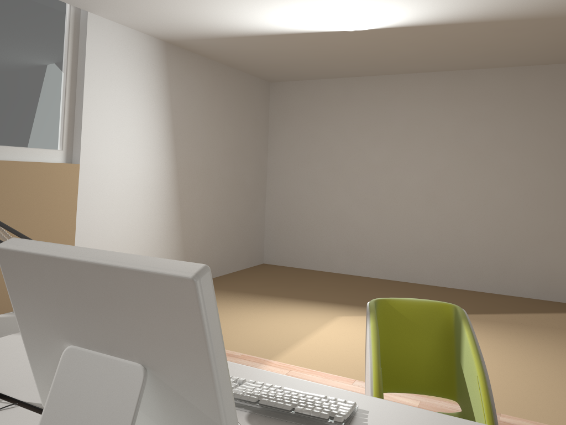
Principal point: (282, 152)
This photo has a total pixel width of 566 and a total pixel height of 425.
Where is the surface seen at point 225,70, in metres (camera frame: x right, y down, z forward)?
(-0.72, -1.03, 6.12)

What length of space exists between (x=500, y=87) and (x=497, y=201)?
134 cm

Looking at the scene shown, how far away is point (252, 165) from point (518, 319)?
12.0 feet

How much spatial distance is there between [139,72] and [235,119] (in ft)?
5.81

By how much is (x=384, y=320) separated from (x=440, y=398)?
139cm

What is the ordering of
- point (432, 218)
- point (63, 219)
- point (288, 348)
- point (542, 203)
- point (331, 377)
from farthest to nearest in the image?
point (432, 218) > point (542, 203) > point (63, 219) > point (288, 348) > point (331, 377)

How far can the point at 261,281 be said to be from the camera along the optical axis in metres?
5.80

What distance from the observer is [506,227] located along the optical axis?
18.4 feet

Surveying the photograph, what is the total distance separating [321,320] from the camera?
4.31 metres

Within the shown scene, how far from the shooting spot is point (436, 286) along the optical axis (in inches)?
231

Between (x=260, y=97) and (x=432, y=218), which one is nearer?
(x=432, y=218)

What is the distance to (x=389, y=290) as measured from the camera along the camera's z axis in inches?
220

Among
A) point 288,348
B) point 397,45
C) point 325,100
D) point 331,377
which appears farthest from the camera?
point 325,100

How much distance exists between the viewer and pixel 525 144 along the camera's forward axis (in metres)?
5.57

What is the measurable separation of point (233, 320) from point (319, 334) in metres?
0.78

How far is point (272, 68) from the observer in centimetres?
623

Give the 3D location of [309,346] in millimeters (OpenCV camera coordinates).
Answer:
(201, 1452, 3648)

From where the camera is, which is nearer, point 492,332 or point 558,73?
point 492,332

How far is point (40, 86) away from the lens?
3.95 metres

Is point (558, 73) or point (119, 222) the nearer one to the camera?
point (119, 222)

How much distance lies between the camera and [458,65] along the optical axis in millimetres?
5674

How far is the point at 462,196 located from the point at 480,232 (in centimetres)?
46

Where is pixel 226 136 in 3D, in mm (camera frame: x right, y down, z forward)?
(-709, -200, 6147)
